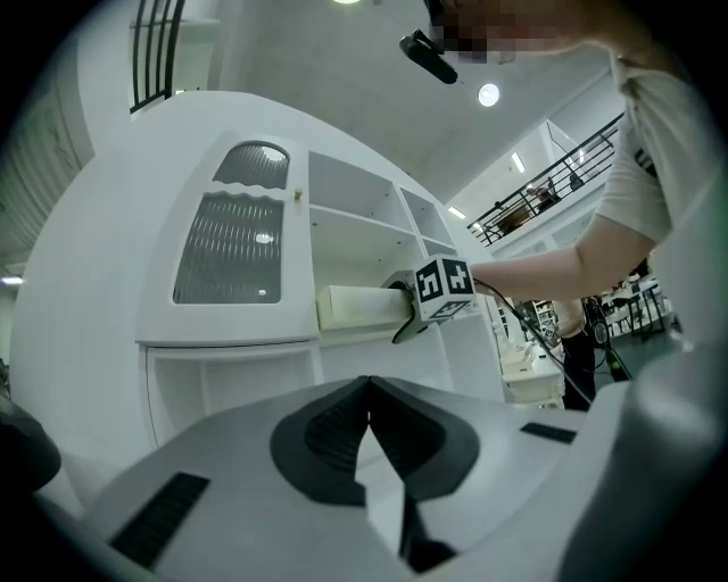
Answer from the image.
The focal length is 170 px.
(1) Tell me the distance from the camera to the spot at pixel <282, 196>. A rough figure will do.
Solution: About 0.34 m
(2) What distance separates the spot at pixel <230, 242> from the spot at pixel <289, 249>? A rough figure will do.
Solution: About 0.11 m
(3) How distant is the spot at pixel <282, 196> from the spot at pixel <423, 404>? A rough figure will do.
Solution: About 0.44 m
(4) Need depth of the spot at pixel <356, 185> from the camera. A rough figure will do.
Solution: About 0.66 m
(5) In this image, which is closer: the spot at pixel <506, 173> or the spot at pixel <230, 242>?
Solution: The spot at pixel <230, 242>
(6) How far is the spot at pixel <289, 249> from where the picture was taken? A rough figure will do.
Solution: About 0.30 m
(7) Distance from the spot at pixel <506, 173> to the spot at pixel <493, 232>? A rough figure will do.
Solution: About 2.37 m
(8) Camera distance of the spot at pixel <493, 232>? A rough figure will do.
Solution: About 3.85 m
